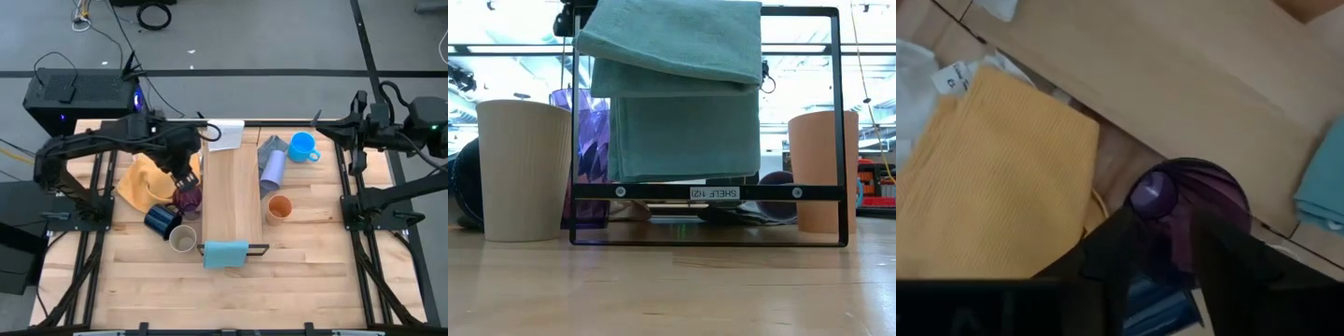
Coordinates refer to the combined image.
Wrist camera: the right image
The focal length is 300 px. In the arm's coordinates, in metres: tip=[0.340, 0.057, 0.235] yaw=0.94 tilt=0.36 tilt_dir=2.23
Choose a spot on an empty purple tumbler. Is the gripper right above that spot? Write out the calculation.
Empty purple tumbler: at (1196, 201)
Spot straight below the gripper: (1124, 187)
Gap right in the image ≈ 0.037 m
Gap up in the image ≈ -0.001 m
Image right, in the arm's axes = (cos(yaw), sin(yaw)) = (cos(0.94), sin(0.94)) = (0.590, 0.808)
Image up, in the arm's axes = (-sin(yaw), cos(yaw)) = (-0.808, 0.590)
Move = gap right * image right + gap up * image up = 0.037 * (0.590, 0.808) + (-0.001) * (-0.808, 0.590) = (0.023, 0.029) m
Goal = tip + move = (0.340, 0.057) + (0.023, 0.029) = (0.363, 0.086) m
Distance to move = sqrt(0.023^2 + 0.029^2) = 0.037 m
Lined up (within 0.02 m)? 0.037 >= 0.02, so no
